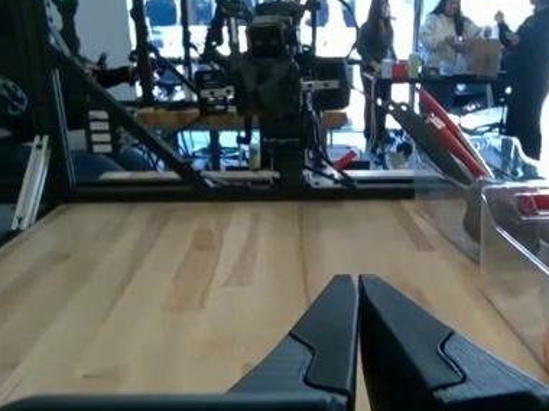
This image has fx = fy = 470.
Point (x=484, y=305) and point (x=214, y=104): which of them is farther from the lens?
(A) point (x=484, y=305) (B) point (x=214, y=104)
(B)
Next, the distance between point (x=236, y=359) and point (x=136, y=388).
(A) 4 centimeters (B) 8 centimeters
(B)
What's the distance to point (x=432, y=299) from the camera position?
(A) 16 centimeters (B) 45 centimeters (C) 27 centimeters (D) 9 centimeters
(B)
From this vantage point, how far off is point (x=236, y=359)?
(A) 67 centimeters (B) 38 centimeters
(B)
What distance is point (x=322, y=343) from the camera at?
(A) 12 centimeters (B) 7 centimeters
(B)
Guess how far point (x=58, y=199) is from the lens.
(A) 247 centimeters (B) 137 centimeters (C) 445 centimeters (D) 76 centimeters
(D)
